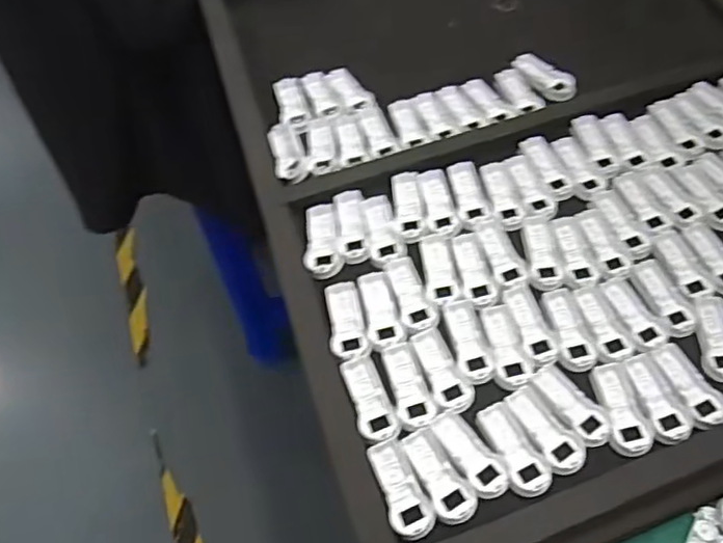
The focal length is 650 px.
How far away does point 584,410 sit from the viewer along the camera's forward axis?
358 millimetres

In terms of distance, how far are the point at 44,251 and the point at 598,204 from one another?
2.175m

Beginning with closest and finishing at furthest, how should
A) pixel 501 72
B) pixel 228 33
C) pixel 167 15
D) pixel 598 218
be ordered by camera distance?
pixel 598 218
pixel 501 72
pixel 228 33
pixel 167 15

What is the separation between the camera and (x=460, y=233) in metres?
0.446

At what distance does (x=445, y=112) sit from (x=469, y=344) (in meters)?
0.202

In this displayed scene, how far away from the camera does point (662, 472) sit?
0.329 metres

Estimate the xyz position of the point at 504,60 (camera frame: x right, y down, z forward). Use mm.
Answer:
(120, -173, 532)

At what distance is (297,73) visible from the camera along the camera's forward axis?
55.9 centimetres

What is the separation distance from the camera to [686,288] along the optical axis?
38.9 cm

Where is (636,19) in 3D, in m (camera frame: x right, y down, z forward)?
(0.239, -0.218, 0.543)

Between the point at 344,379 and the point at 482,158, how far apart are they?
19.5 centimetres

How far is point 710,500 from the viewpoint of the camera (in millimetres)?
342

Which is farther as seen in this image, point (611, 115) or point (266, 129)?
point (266, 129)

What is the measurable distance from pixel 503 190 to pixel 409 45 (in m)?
0.184

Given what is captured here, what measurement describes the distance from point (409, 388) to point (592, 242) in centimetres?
16.2

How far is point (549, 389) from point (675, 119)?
0.810ft

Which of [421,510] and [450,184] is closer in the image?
[421,510]

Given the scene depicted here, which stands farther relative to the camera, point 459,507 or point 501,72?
point 501,72

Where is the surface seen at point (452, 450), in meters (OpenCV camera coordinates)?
(0.053, 0.101, 0.358)

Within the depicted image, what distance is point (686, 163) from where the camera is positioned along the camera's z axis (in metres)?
0.441

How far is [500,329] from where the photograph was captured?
1.301 feet

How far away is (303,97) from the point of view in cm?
54.4

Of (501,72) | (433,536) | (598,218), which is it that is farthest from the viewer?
(501,72)
